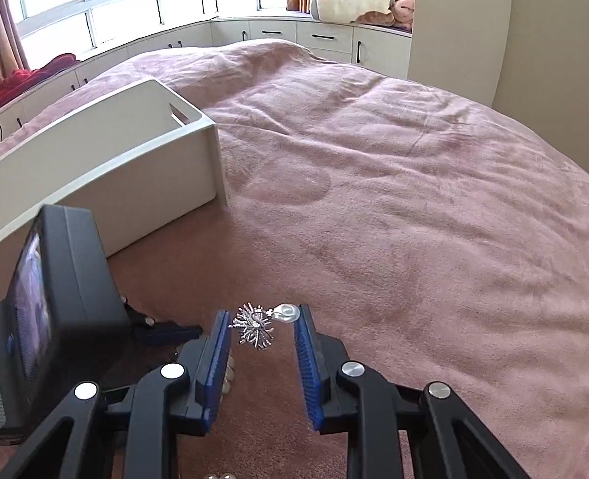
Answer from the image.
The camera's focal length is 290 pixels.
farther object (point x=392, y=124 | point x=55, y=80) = point x=55, y=80
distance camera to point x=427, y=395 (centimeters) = 6.5
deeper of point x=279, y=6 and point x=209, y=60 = point x=279, y=6
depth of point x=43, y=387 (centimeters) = 6.3
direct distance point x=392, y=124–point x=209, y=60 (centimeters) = 41.0
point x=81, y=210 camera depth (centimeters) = 11.3
